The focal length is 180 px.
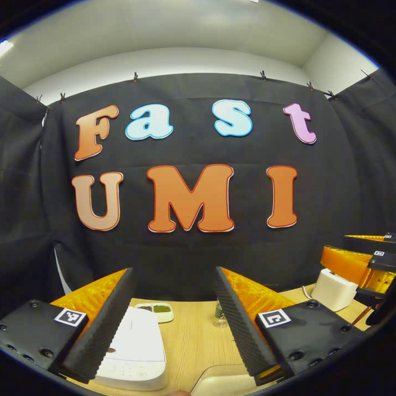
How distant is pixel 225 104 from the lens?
69.2 centimetres

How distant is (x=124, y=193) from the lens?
709 mm

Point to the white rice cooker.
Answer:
(134, 351)

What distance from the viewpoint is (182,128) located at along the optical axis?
0.701 metres

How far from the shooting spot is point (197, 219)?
2.242 ft

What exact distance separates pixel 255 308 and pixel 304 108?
100.6 cm

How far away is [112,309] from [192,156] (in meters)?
0.671

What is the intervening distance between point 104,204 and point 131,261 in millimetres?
326

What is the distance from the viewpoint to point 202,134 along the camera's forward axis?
27.27 inches

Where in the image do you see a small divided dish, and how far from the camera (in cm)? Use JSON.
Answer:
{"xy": [158, 310], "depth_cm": 55.9}

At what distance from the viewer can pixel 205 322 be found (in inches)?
19.32

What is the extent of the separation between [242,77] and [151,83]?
1.571 ft

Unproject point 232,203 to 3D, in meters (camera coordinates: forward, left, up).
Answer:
(0.682, -0.134, -0.025)

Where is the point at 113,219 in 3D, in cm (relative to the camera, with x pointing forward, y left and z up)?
(71.5, 37.5, -11.1)

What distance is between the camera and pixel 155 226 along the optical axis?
0.687 meters

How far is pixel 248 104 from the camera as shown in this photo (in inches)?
27.28

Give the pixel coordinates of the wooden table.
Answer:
(195, 341)
